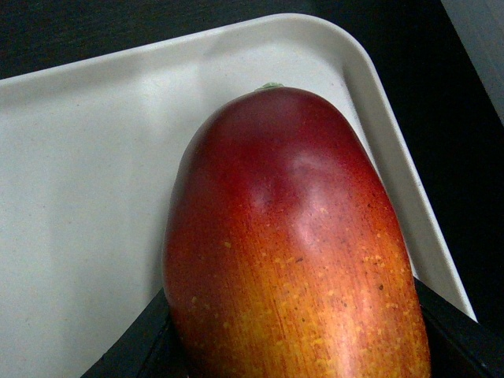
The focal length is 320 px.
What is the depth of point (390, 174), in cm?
11.1
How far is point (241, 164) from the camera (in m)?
0.069
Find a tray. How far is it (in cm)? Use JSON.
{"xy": [79, 157], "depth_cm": 12.1}
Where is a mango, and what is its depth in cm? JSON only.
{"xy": [290, 235], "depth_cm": 6.2}
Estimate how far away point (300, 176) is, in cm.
6.6
